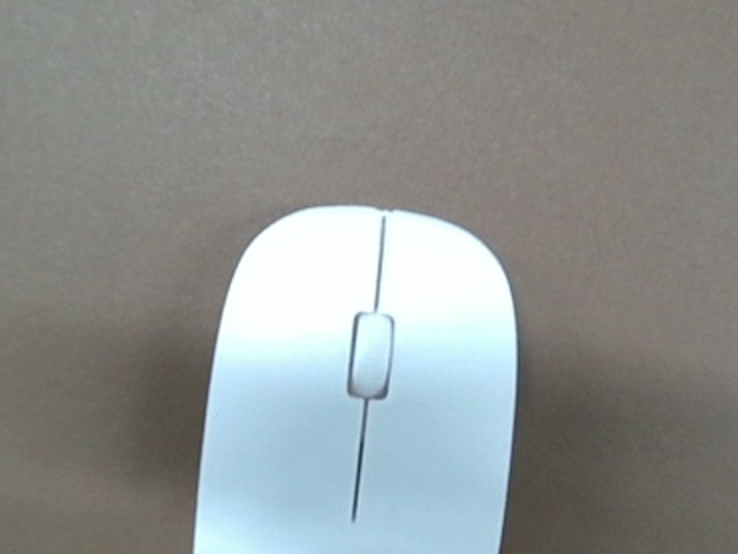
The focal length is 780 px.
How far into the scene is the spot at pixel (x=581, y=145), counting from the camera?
I'd say 6.3 inches.
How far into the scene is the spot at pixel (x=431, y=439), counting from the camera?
I'd say 5.8 inches.
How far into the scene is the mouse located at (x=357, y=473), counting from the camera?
I'd say 5.7 inches.
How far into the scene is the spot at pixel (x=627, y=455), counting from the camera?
I'd say 6.5 inches.
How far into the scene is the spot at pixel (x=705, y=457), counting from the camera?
I'd say 6.6 inches.
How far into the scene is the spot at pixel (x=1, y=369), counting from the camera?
I'd say 6.3 inches.
